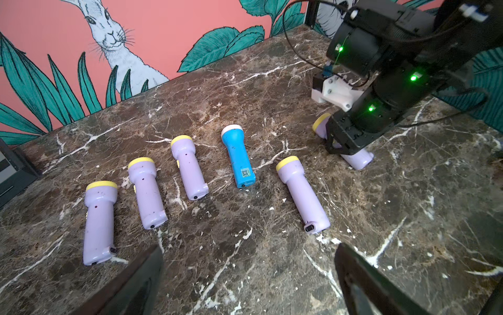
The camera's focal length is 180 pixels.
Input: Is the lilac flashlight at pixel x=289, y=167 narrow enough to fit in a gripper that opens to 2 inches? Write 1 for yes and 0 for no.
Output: 1
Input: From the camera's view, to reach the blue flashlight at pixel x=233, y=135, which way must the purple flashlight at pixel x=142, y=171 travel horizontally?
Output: right
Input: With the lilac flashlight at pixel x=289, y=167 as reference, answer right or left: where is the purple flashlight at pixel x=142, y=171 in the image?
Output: left
